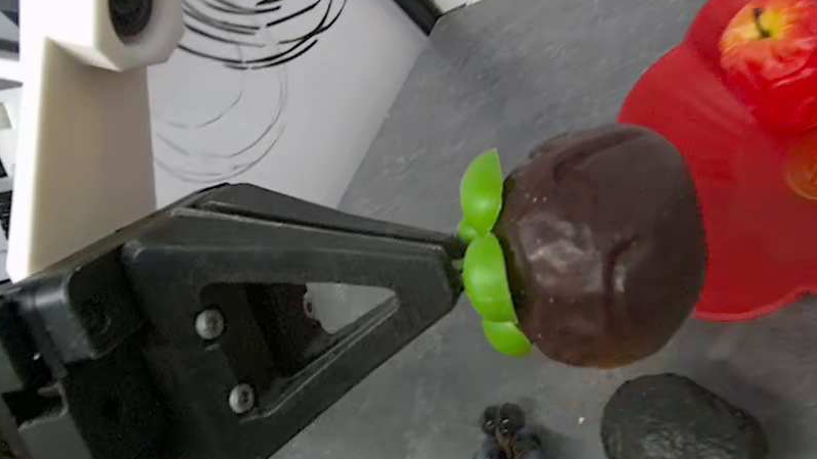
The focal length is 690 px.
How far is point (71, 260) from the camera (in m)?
0.17
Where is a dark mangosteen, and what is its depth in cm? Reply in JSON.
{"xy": [602, 248], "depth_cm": 15.5}
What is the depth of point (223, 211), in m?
0.20
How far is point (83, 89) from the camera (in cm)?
17.4
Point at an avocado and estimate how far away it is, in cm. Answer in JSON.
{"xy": [682, 441], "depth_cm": 30.1}
